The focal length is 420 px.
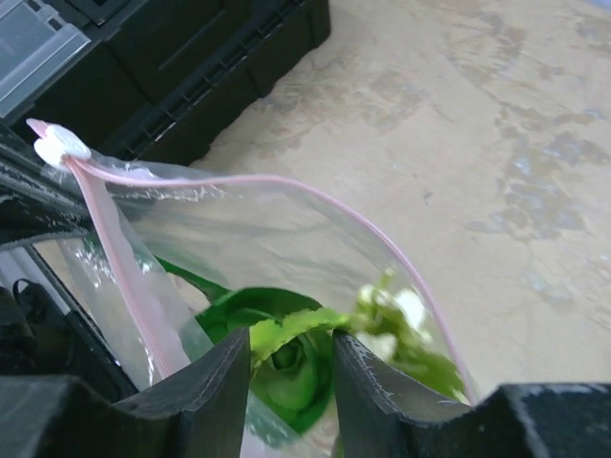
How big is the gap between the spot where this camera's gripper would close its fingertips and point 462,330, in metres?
0.32

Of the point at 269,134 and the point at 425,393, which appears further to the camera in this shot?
the point at 269,134

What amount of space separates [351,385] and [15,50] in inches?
17.41

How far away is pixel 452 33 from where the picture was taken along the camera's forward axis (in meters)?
0.55

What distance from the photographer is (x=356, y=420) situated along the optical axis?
94 millimetres

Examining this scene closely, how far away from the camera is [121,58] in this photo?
0.38m

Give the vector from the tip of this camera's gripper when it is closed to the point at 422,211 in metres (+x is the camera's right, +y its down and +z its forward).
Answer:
(0.137, -0.057, 0.322)

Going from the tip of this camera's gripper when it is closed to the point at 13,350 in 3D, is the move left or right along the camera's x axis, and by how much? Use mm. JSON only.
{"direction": "left", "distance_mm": 265}

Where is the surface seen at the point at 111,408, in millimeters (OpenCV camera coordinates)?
(-19, 18, 40)

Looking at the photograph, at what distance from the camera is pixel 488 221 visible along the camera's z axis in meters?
0.45

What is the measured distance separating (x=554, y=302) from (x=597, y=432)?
44.4cm

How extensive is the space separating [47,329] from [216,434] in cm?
47.6

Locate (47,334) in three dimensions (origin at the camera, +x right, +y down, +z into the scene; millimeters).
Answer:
(-287, 117, 449)

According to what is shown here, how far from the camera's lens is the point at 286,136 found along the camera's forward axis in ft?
1.76

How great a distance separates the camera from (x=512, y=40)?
20.74 inches

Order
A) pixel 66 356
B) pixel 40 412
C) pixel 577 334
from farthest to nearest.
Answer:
1. pixel 66 356
2. pixel 577 334
3. pixel 40 412

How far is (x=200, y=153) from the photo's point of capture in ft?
1.75

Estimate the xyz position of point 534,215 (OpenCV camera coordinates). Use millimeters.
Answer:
(243, -15, 444)

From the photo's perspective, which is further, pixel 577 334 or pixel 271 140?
pixel 271 140

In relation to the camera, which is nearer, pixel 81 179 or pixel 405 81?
pixel 81 179

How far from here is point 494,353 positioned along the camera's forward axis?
404mm

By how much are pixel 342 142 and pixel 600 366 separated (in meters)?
0.35

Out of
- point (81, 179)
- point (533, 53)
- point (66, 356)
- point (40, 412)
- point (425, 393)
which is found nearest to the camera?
point (40, 412)

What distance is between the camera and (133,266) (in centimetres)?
15.8

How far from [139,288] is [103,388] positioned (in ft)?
1.22

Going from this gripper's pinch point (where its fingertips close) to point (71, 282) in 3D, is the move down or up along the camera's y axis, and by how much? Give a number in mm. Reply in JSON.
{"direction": "down", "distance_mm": 31}

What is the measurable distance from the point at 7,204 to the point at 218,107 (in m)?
0.36
